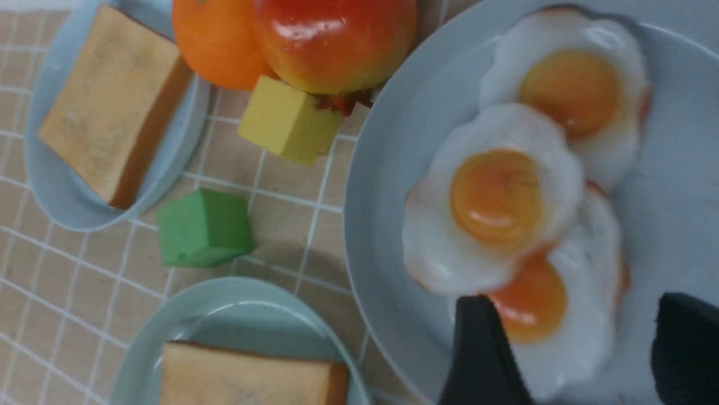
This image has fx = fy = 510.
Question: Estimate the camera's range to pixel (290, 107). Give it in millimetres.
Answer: 261 millimetres

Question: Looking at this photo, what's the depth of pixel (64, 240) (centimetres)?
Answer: 39.3 centimetres

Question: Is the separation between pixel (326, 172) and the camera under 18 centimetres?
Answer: Nope

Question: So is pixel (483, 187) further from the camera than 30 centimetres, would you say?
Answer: Nope

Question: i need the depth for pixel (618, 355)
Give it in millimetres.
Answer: 198 millimetres

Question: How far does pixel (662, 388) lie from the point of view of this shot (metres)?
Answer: 0.105 metres

